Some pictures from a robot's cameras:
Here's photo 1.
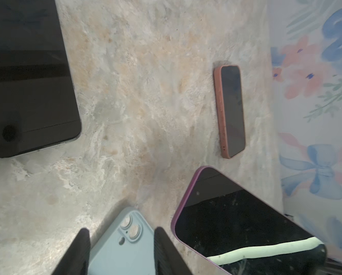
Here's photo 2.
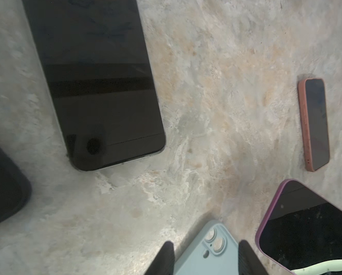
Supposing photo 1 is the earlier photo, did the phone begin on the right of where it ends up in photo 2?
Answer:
no
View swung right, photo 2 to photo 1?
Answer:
yes
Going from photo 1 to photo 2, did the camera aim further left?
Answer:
yes
